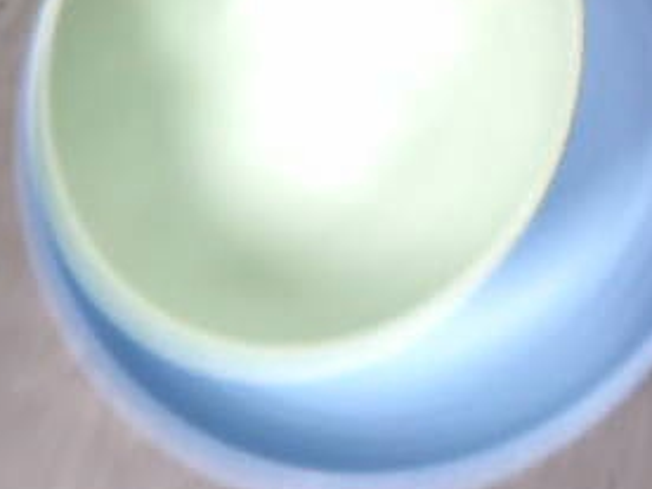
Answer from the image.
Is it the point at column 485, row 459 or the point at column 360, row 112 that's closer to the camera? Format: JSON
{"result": "point at column 485, row 459"}
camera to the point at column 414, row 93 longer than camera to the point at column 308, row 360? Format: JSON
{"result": true}
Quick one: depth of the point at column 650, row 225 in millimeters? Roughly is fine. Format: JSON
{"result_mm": 269}
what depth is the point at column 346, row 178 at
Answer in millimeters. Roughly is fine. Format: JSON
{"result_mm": 303}
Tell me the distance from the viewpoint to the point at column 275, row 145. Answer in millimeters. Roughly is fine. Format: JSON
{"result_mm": 310}
